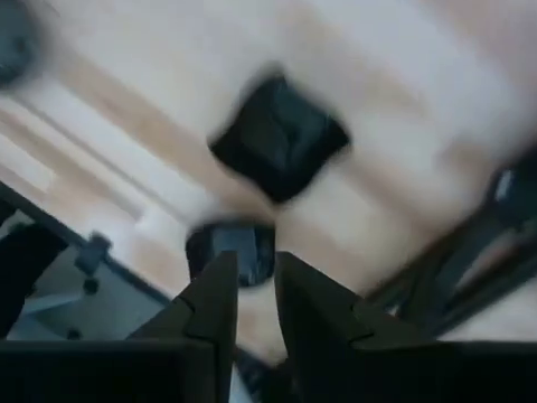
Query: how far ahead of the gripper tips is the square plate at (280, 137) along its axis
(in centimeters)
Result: 19.7 cm
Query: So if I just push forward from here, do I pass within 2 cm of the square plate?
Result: no
